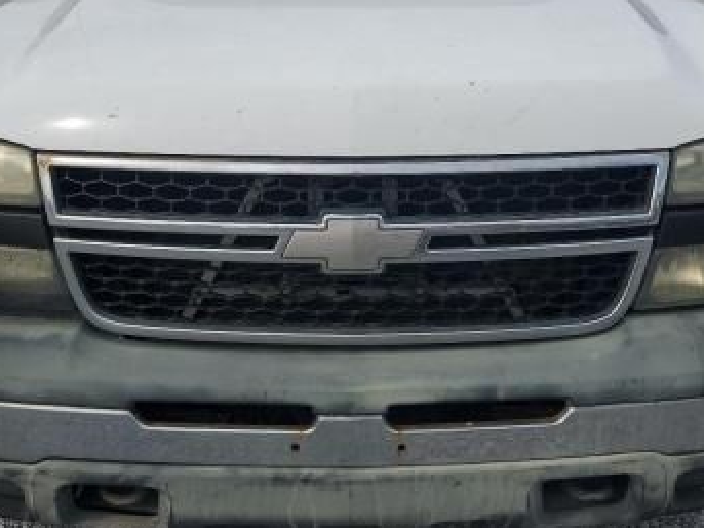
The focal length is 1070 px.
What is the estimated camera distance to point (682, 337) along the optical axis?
1.96 metres

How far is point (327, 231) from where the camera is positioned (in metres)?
1.85

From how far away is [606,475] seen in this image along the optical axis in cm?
196

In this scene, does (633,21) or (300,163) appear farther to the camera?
(633,21)

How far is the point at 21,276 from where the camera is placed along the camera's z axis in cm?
199

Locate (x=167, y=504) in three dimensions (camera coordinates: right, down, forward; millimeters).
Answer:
(-332, 429, 1954)

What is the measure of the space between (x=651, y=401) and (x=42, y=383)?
1.08m

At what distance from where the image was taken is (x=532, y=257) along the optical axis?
193 centimetres

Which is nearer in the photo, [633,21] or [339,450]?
[339,450]

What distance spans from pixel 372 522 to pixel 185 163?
2.37 feet

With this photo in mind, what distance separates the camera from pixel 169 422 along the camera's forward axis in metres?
1.92

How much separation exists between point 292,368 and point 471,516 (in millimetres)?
420

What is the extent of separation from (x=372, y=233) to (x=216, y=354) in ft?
1.18

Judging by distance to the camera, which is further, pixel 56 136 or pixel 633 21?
pixel 633 21

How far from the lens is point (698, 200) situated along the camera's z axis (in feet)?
6.50

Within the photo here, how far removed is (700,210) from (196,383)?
0.98 meters

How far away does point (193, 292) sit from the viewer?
196 centimetres

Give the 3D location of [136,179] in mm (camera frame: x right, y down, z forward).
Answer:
(-387, -151, 1906)

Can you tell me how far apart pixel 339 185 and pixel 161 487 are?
63cm

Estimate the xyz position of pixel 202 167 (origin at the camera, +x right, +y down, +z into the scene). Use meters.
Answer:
(-0.26, -0.17, 1.87)

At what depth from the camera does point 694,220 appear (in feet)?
6.50
